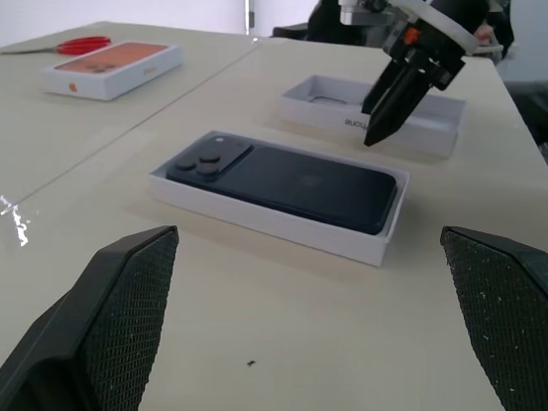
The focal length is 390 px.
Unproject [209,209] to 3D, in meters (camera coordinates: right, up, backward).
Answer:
(-0.045, -0.003, -0.274)

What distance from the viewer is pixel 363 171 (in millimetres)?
287

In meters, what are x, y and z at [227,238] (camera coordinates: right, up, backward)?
(-0.031, -0.022, -0.263)

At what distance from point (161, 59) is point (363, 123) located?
1.065 ft

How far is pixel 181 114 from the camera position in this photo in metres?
0.437

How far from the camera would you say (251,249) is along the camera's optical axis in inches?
10.07

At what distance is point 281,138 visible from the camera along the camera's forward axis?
15.29 inches

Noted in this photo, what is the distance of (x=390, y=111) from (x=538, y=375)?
283 millimetres

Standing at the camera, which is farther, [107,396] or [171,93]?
[171,93]

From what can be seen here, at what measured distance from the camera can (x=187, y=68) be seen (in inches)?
22.71

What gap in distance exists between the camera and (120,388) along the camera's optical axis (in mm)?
68

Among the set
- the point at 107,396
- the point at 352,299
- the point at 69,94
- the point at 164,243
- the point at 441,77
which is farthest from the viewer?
the point at 69,94

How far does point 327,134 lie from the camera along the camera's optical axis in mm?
397

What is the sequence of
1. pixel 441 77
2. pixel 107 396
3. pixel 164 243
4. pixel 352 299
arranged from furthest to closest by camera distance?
pixel 441 77
pixel 352 299
pixel 164 243
pixel 107 396

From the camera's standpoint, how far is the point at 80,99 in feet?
1.558

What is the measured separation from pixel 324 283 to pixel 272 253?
0.041 m

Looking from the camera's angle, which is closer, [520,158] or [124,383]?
[124,383]

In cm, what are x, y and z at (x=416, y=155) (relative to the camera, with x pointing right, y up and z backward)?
(13.3, 4.7, -36.2)

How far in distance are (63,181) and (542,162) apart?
0.433 m

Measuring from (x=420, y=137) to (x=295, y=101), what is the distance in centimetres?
13.3

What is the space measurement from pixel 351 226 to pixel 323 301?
0.162ft

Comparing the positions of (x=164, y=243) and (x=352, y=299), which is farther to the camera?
(x=352, y=299)

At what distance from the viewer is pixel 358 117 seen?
39.1cm
